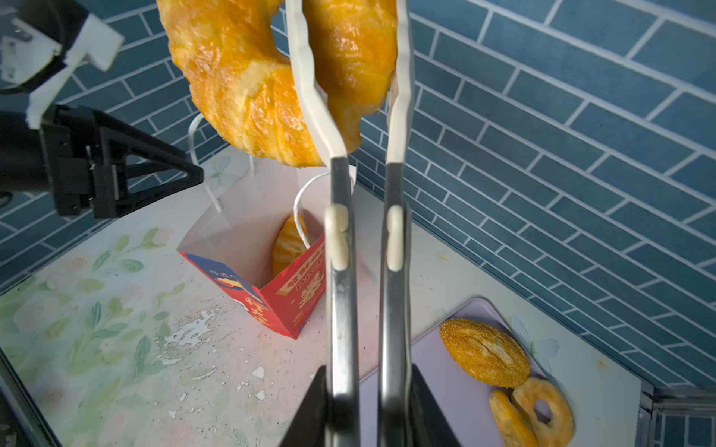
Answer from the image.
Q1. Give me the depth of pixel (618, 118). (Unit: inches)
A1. 12.2in

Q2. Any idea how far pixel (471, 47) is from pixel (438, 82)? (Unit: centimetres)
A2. 6.5cm

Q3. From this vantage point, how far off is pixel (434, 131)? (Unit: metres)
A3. 0.472m

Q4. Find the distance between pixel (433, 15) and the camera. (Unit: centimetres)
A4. 35.8cm

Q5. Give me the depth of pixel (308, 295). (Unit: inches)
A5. 16.1in

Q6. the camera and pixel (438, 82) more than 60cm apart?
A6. No

